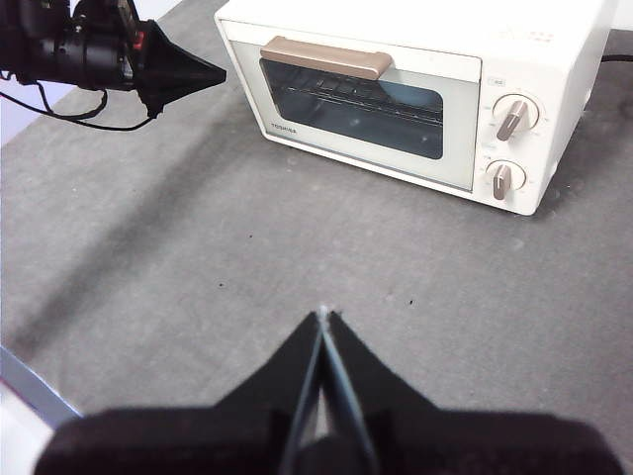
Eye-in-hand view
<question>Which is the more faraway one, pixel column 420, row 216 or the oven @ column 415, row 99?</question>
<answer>pixel column 420, row 216</answer>
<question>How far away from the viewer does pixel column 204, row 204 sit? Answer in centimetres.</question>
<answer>around 60.9 cm</answer>
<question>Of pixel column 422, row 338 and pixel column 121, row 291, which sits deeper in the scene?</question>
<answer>pixel column 121, row 291</answer>
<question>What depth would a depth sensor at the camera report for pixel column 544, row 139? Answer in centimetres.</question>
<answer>around 37.9 cm</answer>
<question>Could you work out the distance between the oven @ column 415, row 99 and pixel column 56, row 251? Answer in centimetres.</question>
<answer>around 51.1 cm</answer>
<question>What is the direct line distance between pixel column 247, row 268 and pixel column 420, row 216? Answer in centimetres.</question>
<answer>around 21.4 cm</answer>
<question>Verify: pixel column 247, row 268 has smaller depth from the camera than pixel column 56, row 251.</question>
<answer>yep</answer>
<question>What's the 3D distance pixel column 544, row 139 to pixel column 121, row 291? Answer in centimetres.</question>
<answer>around 49.0 cm</answer>
